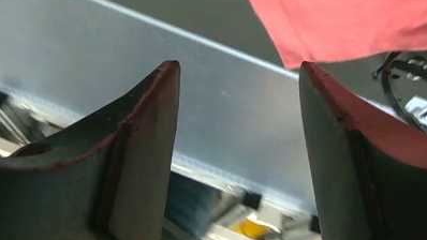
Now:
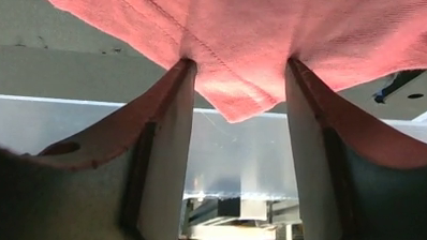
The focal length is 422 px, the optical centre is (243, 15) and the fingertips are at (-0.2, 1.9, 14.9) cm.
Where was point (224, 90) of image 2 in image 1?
[286, 43]
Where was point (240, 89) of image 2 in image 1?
[296, 45]
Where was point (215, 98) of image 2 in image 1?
[281, 47]
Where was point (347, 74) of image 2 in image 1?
[354, 48]
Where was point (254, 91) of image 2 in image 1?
[303, 49]
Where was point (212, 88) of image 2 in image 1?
[281, 39]
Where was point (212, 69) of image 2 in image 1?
[283, 27]
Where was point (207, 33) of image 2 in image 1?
[288, 2]
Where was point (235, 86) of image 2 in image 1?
[294, 42]
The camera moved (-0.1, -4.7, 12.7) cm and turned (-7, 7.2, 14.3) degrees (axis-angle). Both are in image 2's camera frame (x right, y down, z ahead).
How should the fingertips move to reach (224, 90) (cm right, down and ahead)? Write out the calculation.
Same point in image 1: (286, 43)
Lens distortion: small
Corrected for the turn = (286, 43) rotated by (7, -7.2, -14.3) degrees = (232, -13)
Shift in y = -13 - 90 = -103 px
Pixels from centre = -13 - 15 = -28 px
Depth = (focal length * move down - pixels from centre * move ahead) / shift = (422 * (-4.7) - (-28) * 12.7) / (-103) = (-1983.4 - (-355.6)) / (-103) = -1627.8 / (-103) = 15.8 cm
Right of the camera = (x - centre x) * depth / focal length = (224 - 243) * 15.8 / 422 = -0.7 cm
Down from the camera = (y - centre y) * depth / focal length = (90 - 15) * 15.8 / 422 = 2.8 cm
Offset = (right, down, depth) - fingertips = (-0.7, 2.8, 15.8) - (-0.2, 1.9, 14.9) = (-0.5, 0.9, 0.9) cm
Between the fingers? maybe
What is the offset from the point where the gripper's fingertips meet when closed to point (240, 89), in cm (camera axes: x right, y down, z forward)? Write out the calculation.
Same point in image 1: (296, 45)
Lens distortion: small
Corrected for the turn = (296, 45) rotated by (7, -7.2, -14.3) degrees = (242, -14)
Shift in y = -14 - 89 = -103 px
Pixels from centre = -14 - 15 = -29 px
Depth = (focal length * move down - pixels from centre * move ahead) / shift = (422 * (-4.7) - (-29) * 12.7) / (-103) = (-1983.4 - (-368.3)) / (-103) = -1615.1 / (-103) = 15.7 cm
Right of the camera = (x - centre x) * depth / focal length = (240 - 243) * 15.7 / 422 = -0.1 cm
Down from the camera = (y - centre y) * depth / focal length = (89 - 15) * 15.7 / 422 = 2.8 cm
Offset = (right, down, depth) - fingertips = (-0.1, 2.8, 15.7) - (-0.2, 1.9, 14.9) = (0.1, 0.9, 0.8) cm
Between the fingers? maybe
